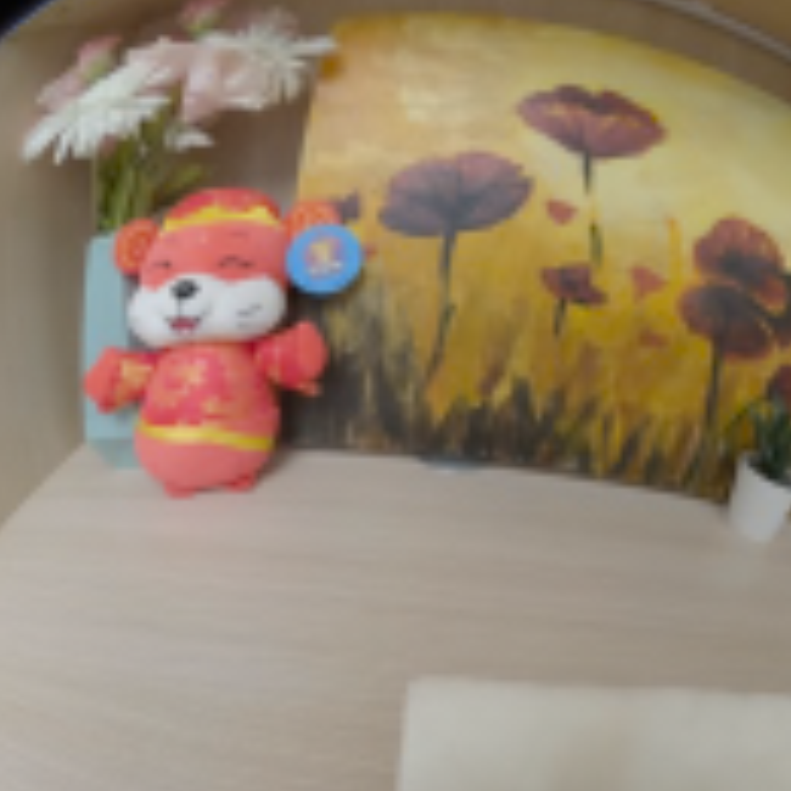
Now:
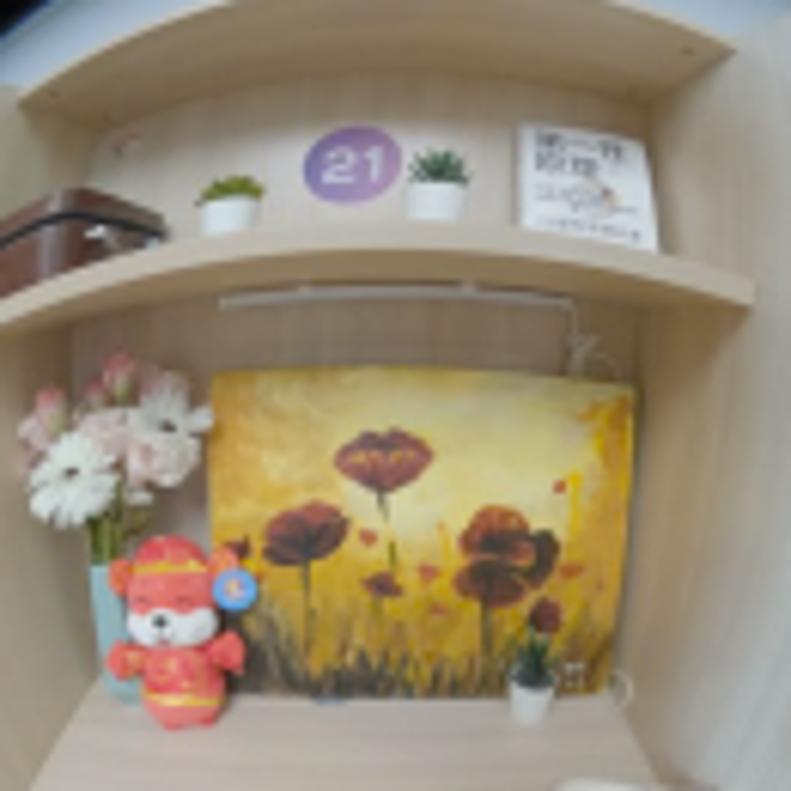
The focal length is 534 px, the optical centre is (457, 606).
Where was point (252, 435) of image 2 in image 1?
[390, 70]
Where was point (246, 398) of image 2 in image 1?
[387, 35]
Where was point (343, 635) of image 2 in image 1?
[496, 354]
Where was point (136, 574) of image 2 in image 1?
[161, 235]
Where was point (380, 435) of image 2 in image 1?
[590, 93]
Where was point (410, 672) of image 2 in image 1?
[594, 431]
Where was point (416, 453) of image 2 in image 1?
[641, 124]
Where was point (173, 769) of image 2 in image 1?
[169, 557]
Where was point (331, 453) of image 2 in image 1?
[514, 99]
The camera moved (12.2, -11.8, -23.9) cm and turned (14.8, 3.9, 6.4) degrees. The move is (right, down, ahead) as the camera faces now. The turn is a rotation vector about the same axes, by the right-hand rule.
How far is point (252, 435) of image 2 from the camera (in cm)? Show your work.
In image 1: (390, 70)
Lens distortion: too large to triangulate
Estimated depth ≈ 54.4 cm
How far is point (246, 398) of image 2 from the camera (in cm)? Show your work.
In image 1: (387, 35)
Lens distortion: too large to triangulate
Estimated depth ≈ 53.0 cm
